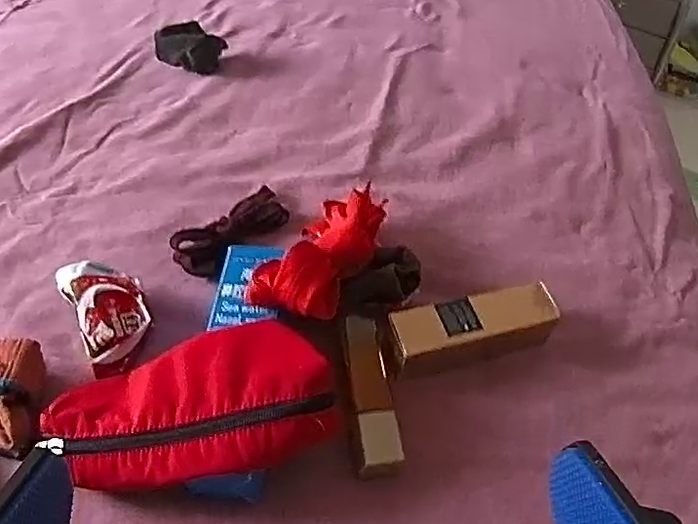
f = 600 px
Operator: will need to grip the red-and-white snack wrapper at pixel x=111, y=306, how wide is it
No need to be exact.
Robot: Roughly 5 centimeters.
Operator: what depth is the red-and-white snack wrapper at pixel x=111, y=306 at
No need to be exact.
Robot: Roughly 42 centimeters.
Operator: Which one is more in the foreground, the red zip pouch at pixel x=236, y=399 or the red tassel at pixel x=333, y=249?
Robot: The red zip pouch.
